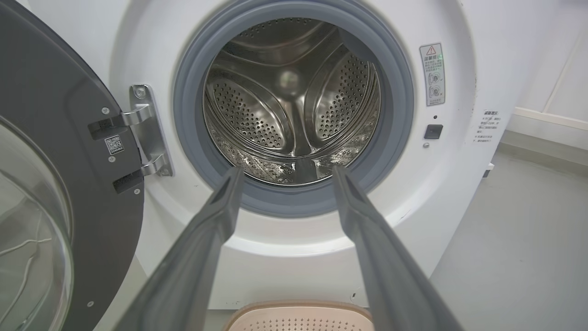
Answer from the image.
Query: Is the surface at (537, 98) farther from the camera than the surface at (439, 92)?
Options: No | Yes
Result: Yes
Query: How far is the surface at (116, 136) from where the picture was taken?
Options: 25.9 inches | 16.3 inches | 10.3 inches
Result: 10.3 inches
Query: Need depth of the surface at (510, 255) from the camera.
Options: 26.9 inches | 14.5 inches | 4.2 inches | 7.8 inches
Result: 26.9 inches
